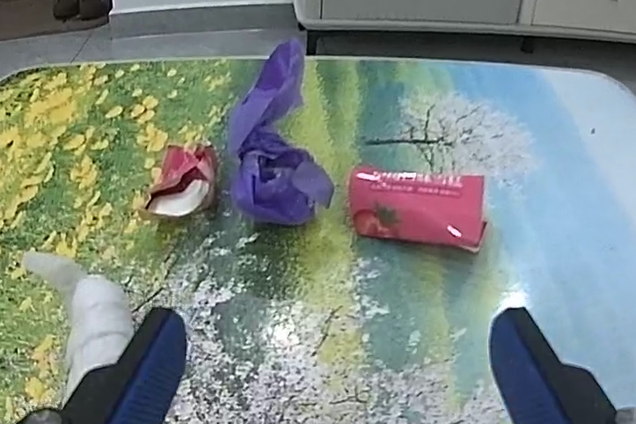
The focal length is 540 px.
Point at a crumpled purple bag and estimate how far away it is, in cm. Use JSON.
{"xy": [274, 151], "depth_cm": 27.2}
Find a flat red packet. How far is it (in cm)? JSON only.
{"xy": [418, 204], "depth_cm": 26.7}
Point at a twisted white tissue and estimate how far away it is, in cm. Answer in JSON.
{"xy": [88, 305], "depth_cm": 20.5}
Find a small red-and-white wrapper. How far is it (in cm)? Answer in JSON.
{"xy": [182, 182], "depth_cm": 28.1}
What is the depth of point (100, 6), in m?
1.757
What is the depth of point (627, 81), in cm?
157.6
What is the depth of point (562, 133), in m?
0.383
